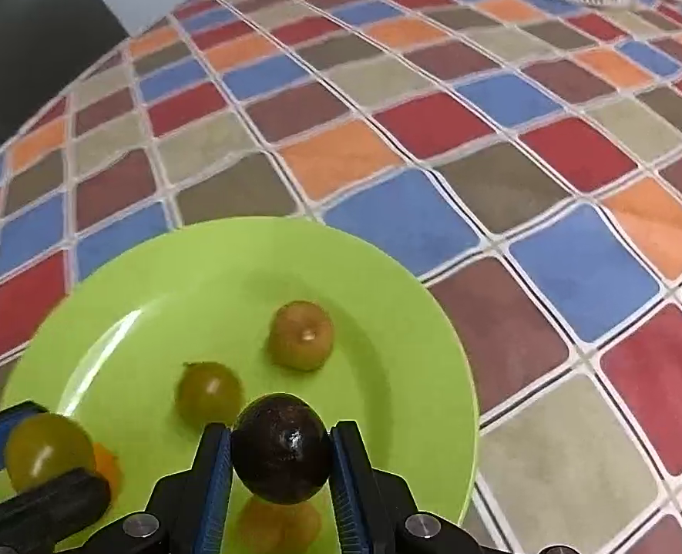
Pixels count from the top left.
(1) I'd like the distance from the camera to pixel x=548, y=130. Answer in cm. Round it.
Solution: 31cm
(2) What's the depth to the yellowish-brown fruit at x=301, y=334 in cm? Round it.
Solution: 19cm
(3) depth check: the lime green plate at x=135, y=316 vs the yellow-green round fruit at x=45, y=451, which is farther
Solution: The lime green plate
(4) What is the distance between the camera and pixel x=202, y=208 in cm? Round it.
Solution: 29cm
(5) farther from camera: pixel x=671, y=351 or the dark purple-brown round fruit at x=280, y=447?
Solution: Pixel x=671, y=351
(6) Find which of the small brownish fruit at x=277, y=524 and pixel x=497, y=484 lies farther from the camera.
Solution: Pixel x=497, y=484
